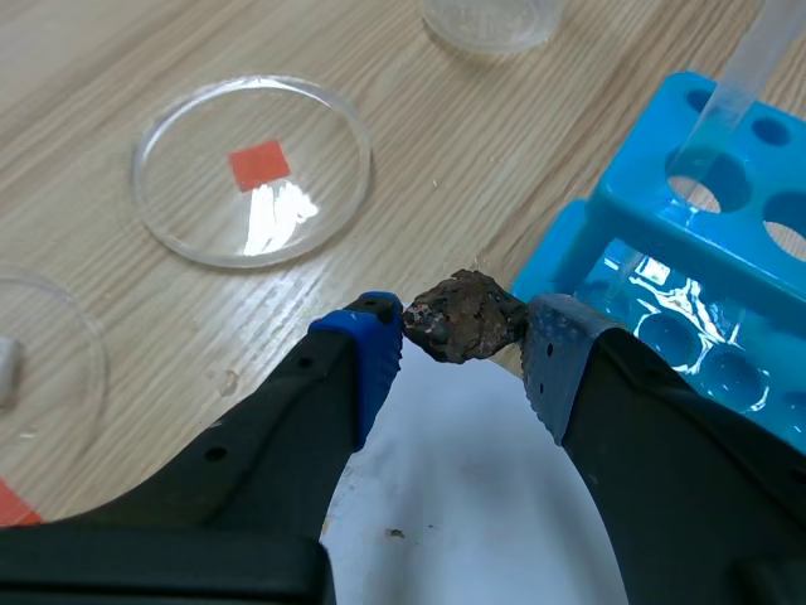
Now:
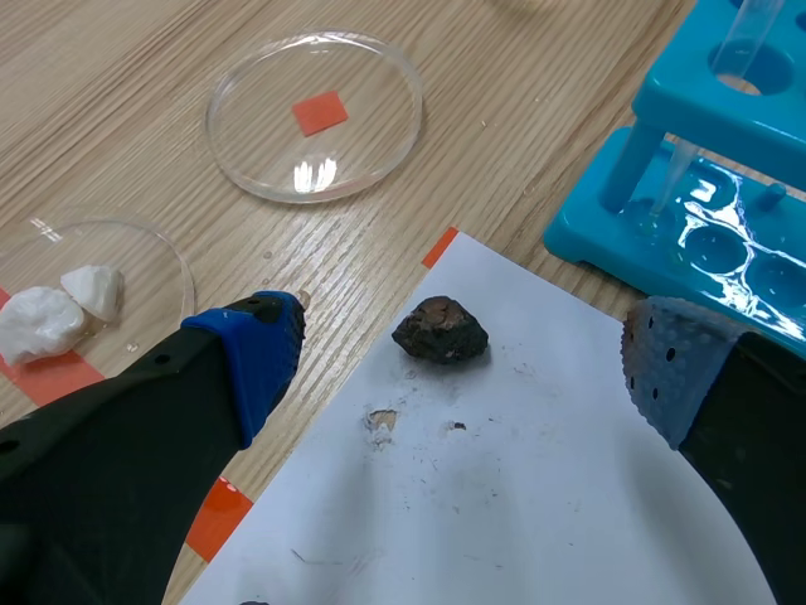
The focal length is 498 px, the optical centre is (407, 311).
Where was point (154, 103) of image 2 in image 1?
[74, 144]
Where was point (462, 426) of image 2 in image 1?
[400, 534]
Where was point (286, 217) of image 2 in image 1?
[216, 282]
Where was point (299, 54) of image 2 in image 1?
[237, 98]
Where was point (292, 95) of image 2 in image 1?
[230, 142]
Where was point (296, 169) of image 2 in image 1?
[229, 228]
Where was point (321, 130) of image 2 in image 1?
[259, 185]
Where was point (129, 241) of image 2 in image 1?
[33, 305]
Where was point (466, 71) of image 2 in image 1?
[419, 124]
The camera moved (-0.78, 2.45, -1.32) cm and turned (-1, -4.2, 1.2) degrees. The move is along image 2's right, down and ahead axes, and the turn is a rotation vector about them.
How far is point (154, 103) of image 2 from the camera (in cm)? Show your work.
Same point in image 1: (74, 144)
Lens distortion: small
Corrected for the turn = (74, 144) rotated by (1, 4.2, -1.2) degrees = (119, 148)
Shift in y = 148 − 103 = 45 px
Pixels from centre = 148 − 311 = -163 px
Depth = (focal length × move down − pixels from centre × move ahead) ÷ shift = (498 × 2.45 − (-163) × (-1.32)) ÷ 45 = (1220.1 − 215.16) ÷ 45 = 1004.94 ÷ 45 = 22.3 cm
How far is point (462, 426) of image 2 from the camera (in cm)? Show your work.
Same point in image 1: (400, 534)
Lens distortion: small
Corrected for the turn = (400, 534) rotated by (1, 4.2, -1.2) degrees = (441, 524)
Shift in y = 524 − 426 = 98 px
Pixels from centre = 524 − 311 = 213 px
Depth = (focal length × move down − pixels from centre × move ahead) ÷ shift = (498 × 2.45 − 213 × (-1.32)) ÷ 98 = (1220.1 − (-281.16)) ÷ 98 = 1501.26 ÷ 98 = 15.3 cm
